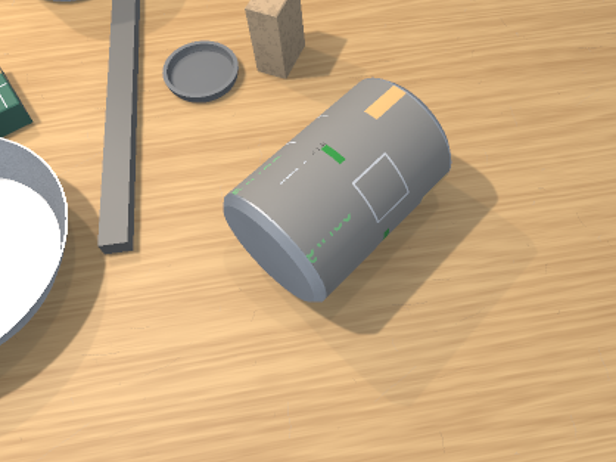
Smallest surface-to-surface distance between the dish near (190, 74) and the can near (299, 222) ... 8.9 centimeters
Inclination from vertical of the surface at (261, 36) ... 0 degrees
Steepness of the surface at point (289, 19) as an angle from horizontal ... 90 degrees
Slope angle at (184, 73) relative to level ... 0 degrees
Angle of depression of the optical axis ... 62 degrees
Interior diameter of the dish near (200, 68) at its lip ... 4.5 centimeters
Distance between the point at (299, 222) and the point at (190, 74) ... 18.9 centimeters
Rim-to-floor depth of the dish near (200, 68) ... 0.6 centimeters
